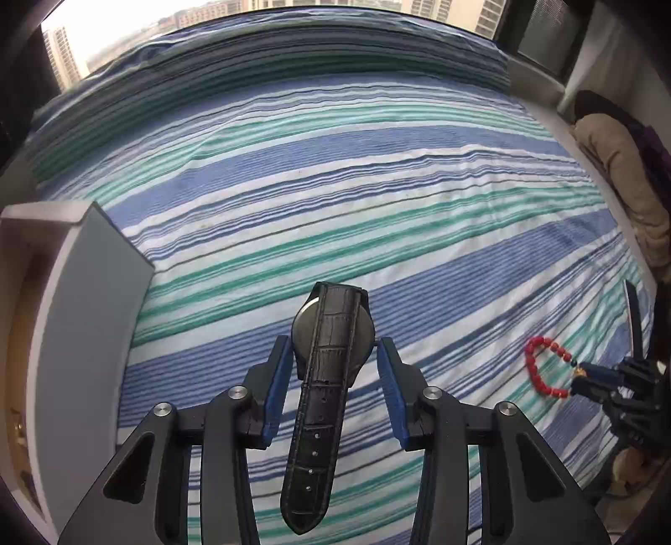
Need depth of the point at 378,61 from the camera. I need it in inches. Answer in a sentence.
The point at 378,61 has a depth from the camera of 15.8 inches.

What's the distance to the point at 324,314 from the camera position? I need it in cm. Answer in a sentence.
In camera coordinates, the point at 324,314 has a depth of 10.9 centimeters.

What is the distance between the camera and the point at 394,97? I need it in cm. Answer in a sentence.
In camera coordinates, the point at 394,97 has a depth of 34.3 centimeters.

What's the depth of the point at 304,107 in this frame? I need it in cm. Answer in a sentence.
The distance from the camera to the point at 304,107 is 31.0 centimeters.

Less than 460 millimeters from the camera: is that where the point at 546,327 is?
yes

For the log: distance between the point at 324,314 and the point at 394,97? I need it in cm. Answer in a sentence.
The distance separating the point at 324,314 and the point at 394,97 is roughly 40.4 centimeters.

